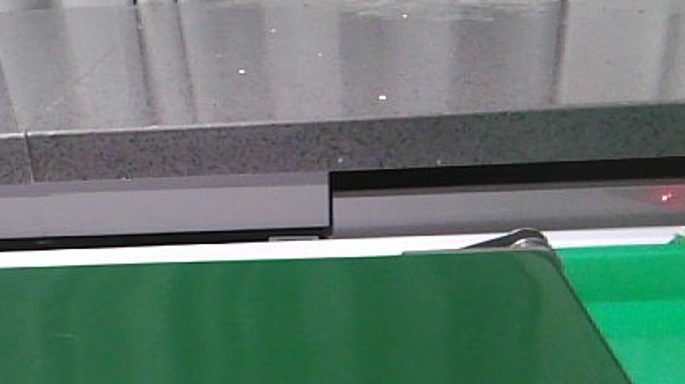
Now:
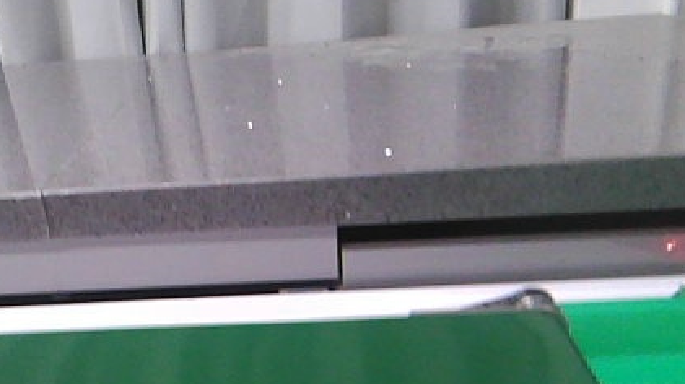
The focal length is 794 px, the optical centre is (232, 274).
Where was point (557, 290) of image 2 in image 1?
[552, 237]
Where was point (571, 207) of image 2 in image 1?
[567, 154]
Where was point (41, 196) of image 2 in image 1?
[25, 137]
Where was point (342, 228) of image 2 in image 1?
[334, 174]
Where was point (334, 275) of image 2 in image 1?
[325, 223]
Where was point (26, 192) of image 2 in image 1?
[10, 134]
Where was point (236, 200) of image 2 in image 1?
[226, 144]
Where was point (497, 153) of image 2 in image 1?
[493, 99]
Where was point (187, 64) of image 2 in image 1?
[179, 13]
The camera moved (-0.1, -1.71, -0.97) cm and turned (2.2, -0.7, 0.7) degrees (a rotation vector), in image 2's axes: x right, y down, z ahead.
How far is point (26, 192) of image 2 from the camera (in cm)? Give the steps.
In image 1: (10, 134)
Lens distortion: small
Corrected for the turn = (10, 134) rotated by (-2.2, 0.7, -0.7) degrees = (20, 168)
Parallax in y = 168 − 192 = -24 px
Pixels from centre = 168 − 274 = -106 px
Depth = (focal length × move down − pixels from centre × move ahead) / parallax = (794 × (-1.71) − (-106) × (-0.97)) / (-24) = (-1357.74 − 102.82) / (-24) = -1460.56 / (-24) = 60.9 cm
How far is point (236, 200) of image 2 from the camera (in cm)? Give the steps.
In image 1: (226, 144)
Lens distortion: small
Corrected for the turn = (226, 144) rotated by (-2.2, 0.7, -0.7) degrees = (234, 175)
Parallax in y = 175 − 200 = -25 px
Pixels from centre = 175 − 274 = -99 px
Depth = (focal length × move down − pixels from centre × move ahead) / parallax = (794 × (-1.71) − (-99) × (-0.97)) / (-25) = (-1357.74 − 96.03) / (-25) = -1453.77 / (-25) = 58.2 cm
